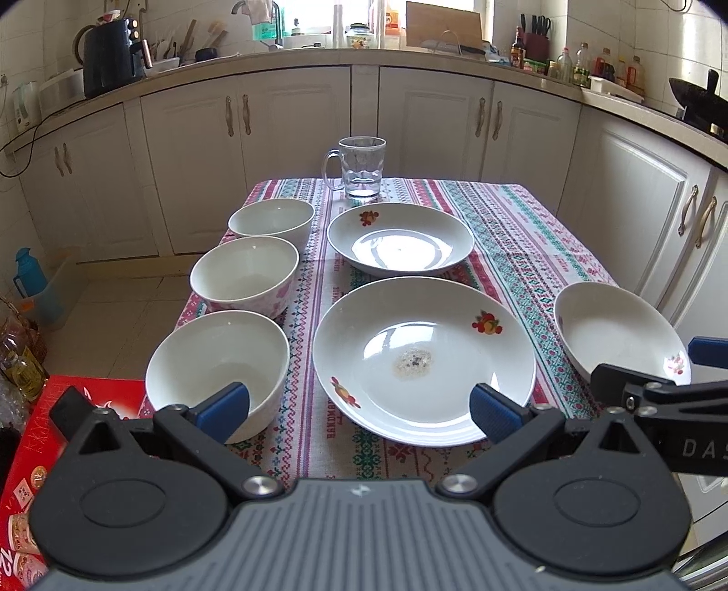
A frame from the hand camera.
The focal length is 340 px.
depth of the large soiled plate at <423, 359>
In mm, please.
In camera coordinates, the large soiled plate at <423, 359> has a depth of 290 mm.
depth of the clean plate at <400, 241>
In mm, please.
In camera coordinates, the clean plate at <400, 241> has a depth of 443 mm.
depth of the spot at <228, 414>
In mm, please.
In camera coordinates, the spot at <228, 414> has a depth of 118 mm.
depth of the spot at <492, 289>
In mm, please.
In camera coordinates, the spot at <492, 289> has a depth of 373 mm.
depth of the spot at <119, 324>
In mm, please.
In camera coordinates, the spot at <119, 324> has a depth of 1106 mm.
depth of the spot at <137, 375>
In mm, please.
In camera coordinates, the spot at <137, 375> has a depth of 941 mm.
